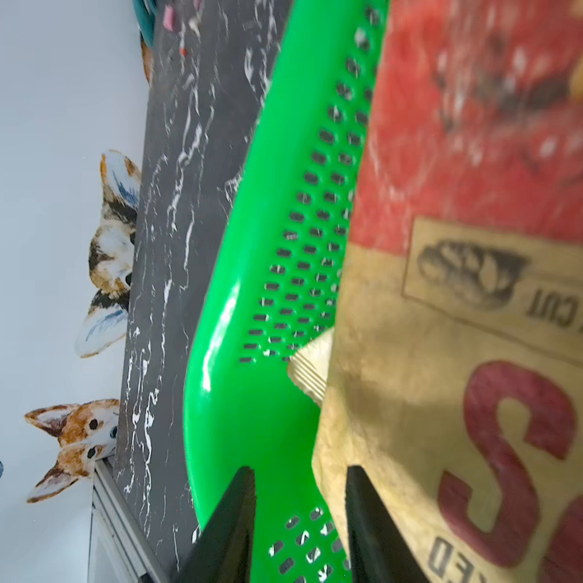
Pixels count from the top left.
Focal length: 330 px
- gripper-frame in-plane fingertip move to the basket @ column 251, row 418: Left: 1.0 in; down: 1.5 in
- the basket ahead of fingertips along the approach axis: 2.3 in
